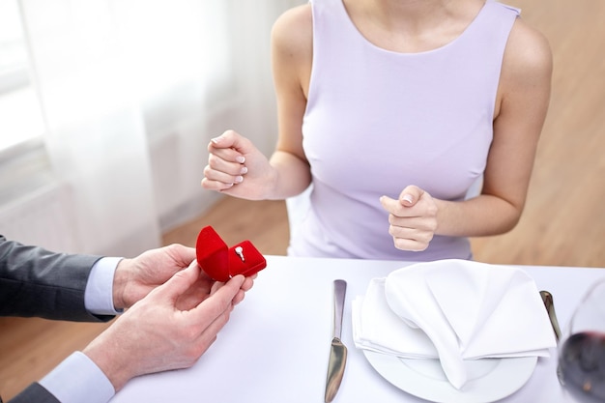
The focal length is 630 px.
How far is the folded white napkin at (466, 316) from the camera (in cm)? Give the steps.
Opposite edges: (352, 326), (551, 326)
Physical span ≈ 26.6 cm
Apparent span = 551 - 352 = 199 px
Distance from the camera = focal length * physical span / apparent span = 630 * 26.6 / 199 = 84.2 cm
